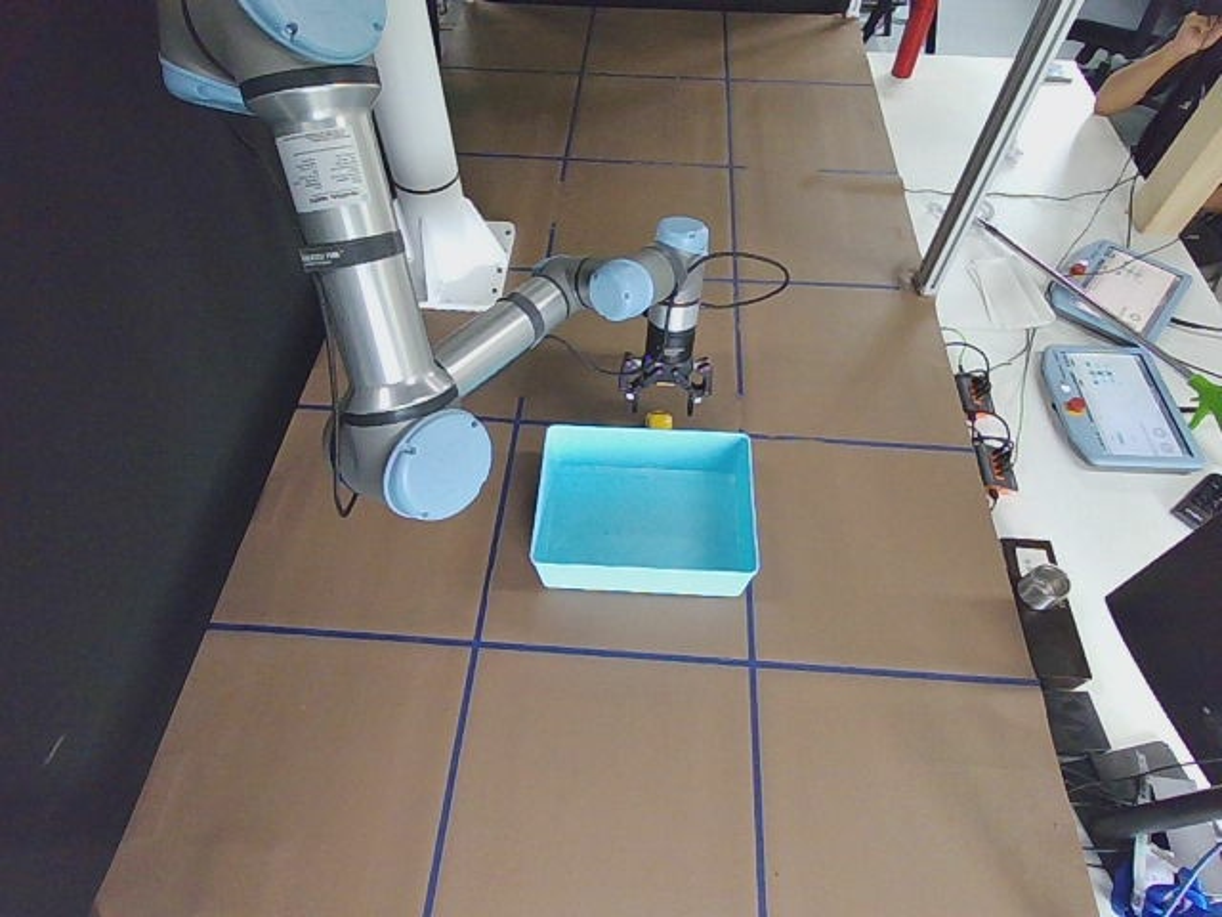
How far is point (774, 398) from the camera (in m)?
1.287
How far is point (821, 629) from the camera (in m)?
1.036
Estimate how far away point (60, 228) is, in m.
0.791
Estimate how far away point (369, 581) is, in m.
1.080
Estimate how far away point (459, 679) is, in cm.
99.6
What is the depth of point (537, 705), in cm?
97.7
